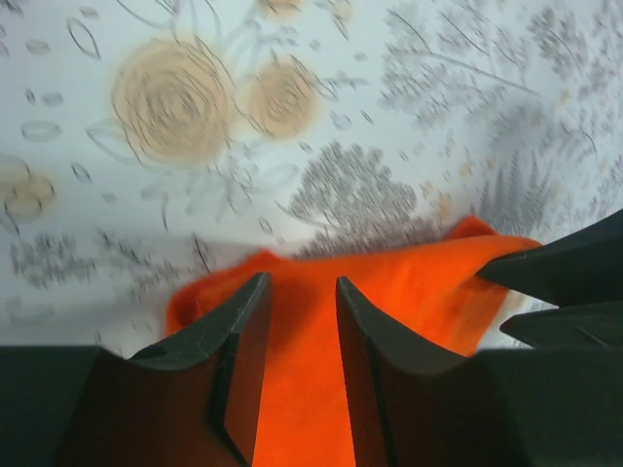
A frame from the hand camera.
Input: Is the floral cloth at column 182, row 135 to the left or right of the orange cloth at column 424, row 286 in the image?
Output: left
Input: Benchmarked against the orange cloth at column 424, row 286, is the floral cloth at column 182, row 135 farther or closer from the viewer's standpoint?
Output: closer
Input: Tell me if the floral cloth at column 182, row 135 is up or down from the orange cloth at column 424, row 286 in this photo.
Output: up
